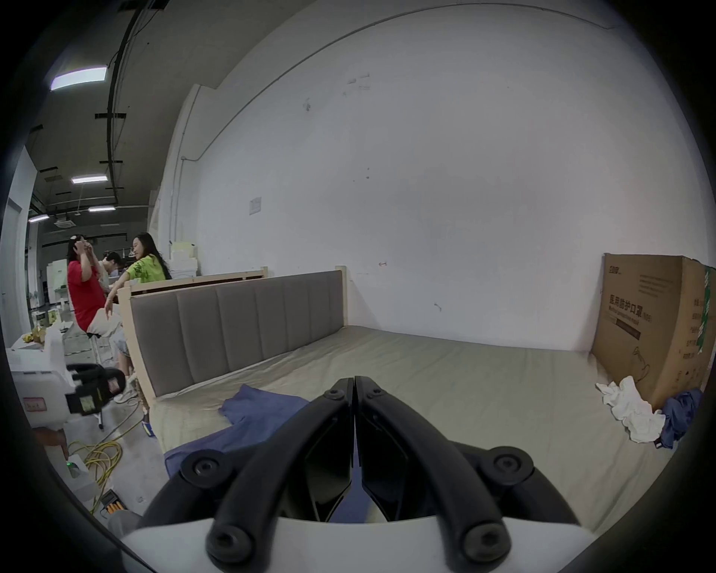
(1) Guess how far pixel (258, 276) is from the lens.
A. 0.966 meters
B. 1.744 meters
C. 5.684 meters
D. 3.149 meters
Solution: B.
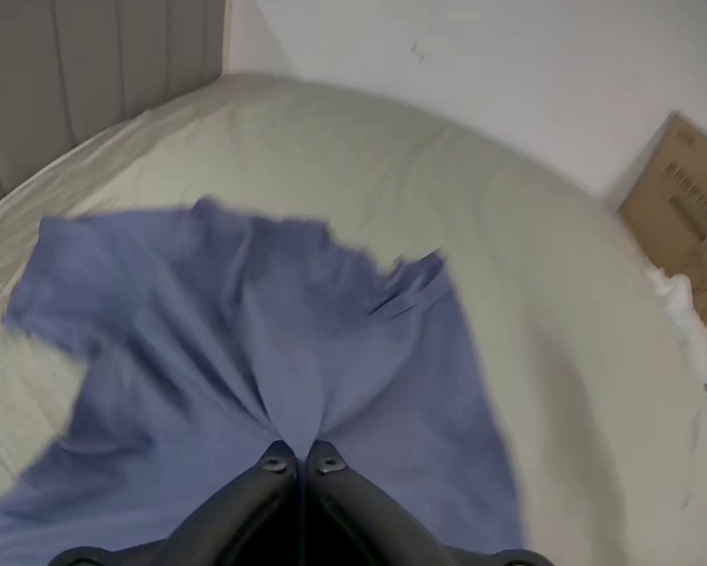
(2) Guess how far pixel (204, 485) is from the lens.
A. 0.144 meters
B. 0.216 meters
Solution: A.
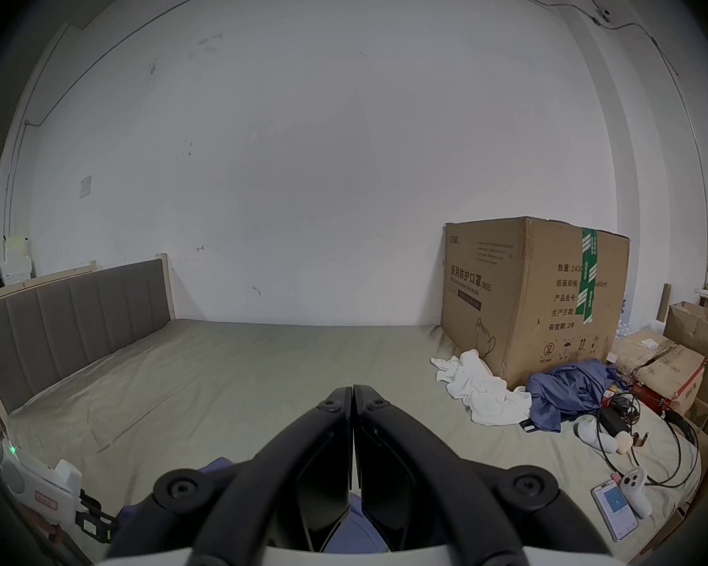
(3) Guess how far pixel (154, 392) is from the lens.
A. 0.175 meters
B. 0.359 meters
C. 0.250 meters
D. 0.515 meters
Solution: D.
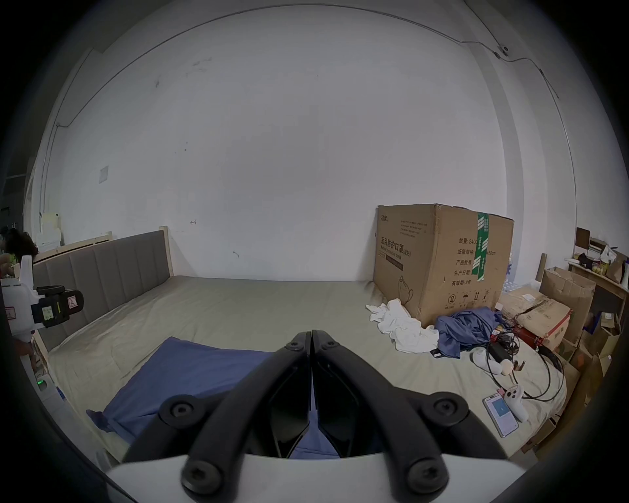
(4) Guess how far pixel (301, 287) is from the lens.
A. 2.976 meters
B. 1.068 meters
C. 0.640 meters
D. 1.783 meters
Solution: B.
